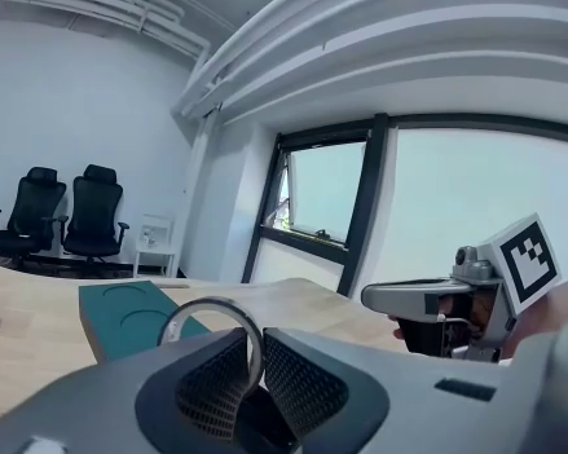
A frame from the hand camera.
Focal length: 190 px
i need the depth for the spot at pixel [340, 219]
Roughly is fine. 1.5 metres.
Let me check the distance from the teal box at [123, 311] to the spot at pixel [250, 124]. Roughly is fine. 1.8 metres.
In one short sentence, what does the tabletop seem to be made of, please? It seems to be made of light-coloured wood.
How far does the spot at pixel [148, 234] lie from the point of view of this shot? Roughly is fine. 1.7 metres.
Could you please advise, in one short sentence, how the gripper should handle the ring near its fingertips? Close the fingers gently on the ring's rim and keep it steady while lifting.
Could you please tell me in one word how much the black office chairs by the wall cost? Unknown.
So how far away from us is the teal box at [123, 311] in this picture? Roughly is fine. 0.2 metres.
